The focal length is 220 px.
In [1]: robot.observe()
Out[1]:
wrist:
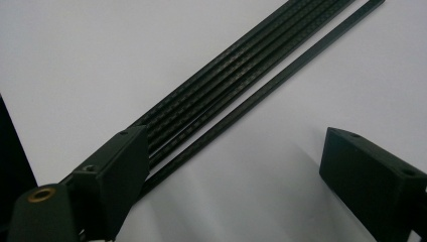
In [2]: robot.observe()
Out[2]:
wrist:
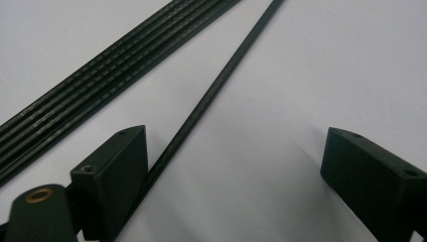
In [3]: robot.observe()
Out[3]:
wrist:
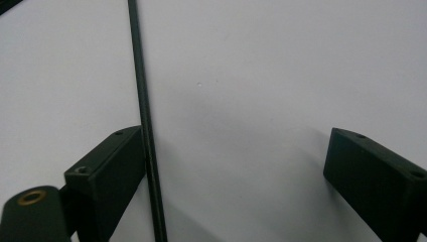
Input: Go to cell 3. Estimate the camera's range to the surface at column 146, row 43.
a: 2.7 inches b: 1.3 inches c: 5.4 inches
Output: c
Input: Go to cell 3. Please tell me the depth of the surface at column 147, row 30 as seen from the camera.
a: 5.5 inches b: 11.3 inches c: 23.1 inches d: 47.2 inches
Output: a
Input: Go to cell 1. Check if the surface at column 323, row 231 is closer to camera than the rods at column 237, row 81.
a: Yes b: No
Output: a
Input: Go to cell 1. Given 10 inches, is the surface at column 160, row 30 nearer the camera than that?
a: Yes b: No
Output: a
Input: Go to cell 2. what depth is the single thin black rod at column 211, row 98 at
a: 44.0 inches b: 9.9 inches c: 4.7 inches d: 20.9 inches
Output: c
